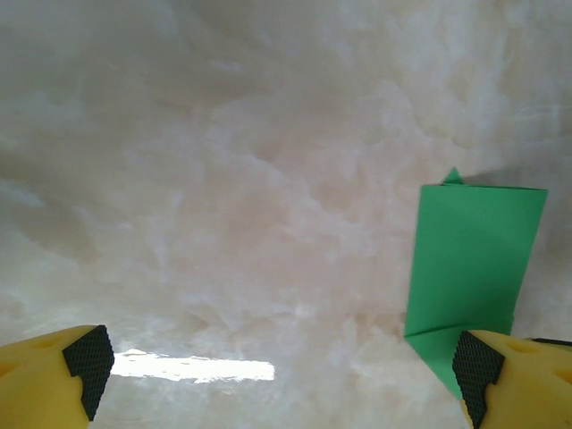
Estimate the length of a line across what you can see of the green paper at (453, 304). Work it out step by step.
True size ≈ 13.3 cm
Opposite edges: (435, 373), (485, 187)
Apparent size = √((485 - 435)² + (373 - 187)²) = 193 px
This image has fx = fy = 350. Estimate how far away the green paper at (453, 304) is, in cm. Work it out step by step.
Distance = focal length · true size / apparent size = 350 · 13.3 / 193 = 24.1 cm
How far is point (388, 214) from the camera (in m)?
0.195
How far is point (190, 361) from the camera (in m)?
0.155
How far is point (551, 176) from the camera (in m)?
0.272
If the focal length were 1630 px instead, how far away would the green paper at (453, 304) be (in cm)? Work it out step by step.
Distance = focal length · true size / apparent size = 1630 · 13.3 / 193 = 112.3 cm
